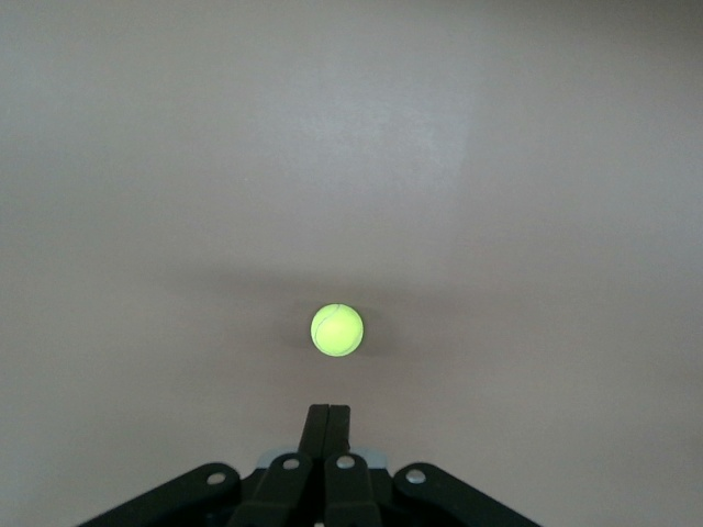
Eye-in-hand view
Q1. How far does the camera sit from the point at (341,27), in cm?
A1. Approximately 47.1 cm

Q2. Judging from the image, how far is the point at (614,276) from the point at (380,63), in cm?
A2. Approximately 38.6 cm

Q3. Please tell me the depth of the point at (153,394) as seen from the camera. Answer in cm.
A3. Approximately 55.9 cm

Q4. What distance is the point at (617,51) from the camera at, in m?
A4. Approximately 0.476 m

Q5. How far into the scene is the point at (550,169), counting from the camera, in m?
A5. Approximately 0.503 m

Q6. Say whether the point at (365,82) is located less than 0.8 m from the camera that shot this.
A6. Yes

